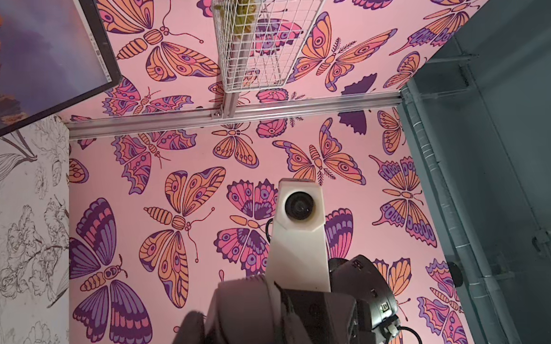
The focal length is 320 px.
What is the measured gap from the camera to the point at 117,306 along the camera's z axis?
0.69 metres

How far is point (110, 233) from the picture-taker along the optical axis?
2.373 ft

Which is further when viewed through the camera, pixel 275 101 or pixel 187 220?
pixel 275 101

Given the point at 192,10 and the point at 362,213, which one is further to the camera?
the point at 362,213

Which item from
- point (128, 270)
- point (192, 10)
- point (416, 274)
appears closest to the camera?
point (192, 10)

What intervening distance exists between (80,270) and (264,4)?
0.66m

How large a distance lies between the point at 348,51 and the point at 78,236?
0.74 m

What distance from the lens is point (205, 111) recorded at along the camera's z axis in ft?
2.72

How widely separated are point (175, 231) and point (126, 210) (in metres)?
0.13

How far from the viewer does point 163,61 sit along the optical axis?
0.62 m

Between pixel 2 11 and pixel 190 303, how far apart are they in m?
0.65

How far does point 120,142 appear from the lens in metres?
0.78

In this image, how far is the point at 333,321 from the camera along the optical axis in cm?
19.3

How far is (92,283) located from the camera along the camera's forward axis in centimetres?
68.8

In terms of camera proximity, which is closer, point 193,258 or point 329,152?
point 193,258

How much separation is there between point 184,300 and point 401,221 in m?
0.58

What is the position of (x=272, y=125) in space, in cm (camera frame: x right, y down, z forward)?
(-1.5, -12.2, 88.8)

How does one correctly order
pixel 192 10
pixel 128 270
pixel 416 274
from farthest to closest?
pixel 416 274 > pixel 128 270 > pixel 192 10

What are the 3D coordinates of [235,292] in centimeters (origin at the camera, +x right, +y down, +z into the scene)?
(-1.2, 3.2, 9.2)

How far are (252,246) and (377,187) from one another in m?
0.37

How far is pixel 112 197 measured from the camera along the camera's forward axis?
745 millimetres

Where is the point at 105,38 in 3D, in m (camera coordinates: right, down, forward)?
(-0.169, -0.124, 0.294)

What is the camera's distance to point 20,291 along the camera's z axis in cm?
44.9
